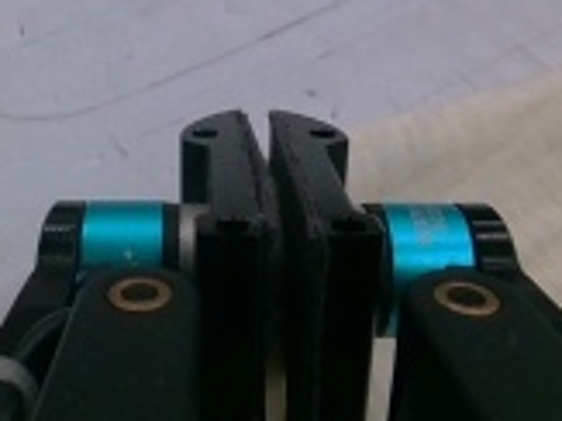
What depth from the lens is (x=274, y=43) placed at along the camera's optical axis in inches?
6.65

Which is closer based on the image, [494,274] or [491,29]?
[494,274]

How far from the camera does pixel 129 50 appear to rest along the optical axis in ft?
0.525

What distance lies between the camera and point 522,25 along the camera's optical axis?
0.611ft

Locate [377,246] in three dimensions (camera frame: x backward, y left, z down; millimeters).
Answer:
(-80, -10, 4)

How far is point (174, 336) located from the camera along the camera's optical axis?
6.6cm

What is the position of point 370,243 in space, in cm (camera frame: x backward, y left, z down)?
(-7.9, -0.9, 0.3)

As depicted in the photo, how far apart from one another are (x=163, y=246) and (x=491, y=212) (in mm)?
37

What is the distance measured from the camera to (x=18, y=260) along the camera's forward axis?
12.9cm

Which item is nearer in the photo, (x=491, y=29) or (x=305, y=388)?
(x=305, y=388)

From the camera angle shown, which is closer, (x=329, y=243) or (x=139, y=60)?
(x=329, y=243)

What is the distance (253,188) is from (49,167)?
0.066 meters

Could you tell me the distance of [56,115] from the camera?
0.483 feet

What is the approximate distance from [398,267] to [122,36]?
0.335 feet

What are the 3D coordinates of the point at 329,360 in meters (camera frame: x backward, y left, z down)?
(-0.083, -0.005, 0.016)

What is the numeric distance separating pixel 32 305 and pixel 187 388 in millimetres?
24

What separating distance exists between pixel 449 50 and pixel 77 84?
86mm

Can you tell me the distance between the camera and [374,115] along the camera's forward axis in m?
0.162

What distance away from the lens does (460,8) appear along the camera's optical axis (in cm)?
18.6

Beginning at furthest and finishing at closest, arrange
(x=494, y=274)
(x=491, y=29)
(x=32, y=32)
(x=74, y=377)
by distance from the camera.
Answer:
(x=491, y=29) > (x=32, y=32) > (x=494, y=274) > (x=74, y=377)

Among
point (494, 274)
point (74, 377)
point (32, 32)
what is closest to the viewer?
point (74, 377)

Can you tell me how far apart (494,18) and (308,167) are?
0.112m

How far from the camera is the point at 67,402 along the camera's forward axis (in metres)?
0.057
